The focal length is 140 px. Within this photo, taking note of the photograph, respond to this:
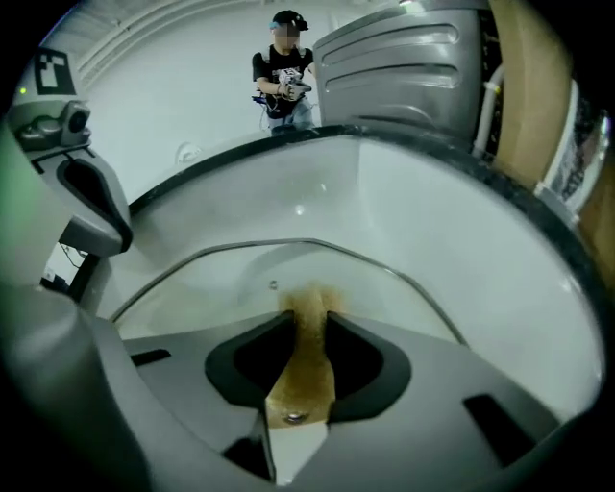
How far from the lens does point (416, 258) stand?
13.0 cm

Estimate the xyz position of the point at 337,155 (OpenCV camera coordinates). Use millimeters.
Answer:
(36, -111, 167)

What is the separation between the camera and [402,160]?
0.392 ft

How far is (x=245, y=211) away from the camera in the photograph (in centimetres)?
16.1

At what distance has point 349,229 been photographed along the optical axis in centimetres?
18.6

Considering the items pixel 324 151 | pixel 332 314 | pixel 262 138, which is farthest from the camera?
pixel 324 151

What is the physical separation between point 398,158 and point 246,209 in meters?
0.175

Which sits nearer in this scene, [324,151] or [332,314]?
[332,314]

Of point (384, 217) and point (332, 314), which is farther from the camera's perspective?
point (384, 217)

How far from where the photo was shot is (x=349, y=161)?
17.3 cm

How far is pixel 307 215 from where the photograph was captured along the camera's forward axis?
18.0cm

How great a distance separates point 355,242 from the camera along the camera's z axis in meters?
0.180

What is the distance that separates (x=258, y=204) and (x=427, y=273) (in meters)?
0.198

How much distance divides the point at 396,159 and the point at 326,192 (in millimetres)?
91

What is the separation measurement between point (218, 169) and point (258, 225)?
3.04 inches

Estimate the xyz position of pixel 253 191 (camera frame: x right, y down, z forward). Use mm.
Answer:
(-65, -59, 157)

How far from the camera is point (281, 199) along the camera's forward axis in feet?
0.556

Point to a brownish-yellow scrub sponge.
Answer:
[305,356]
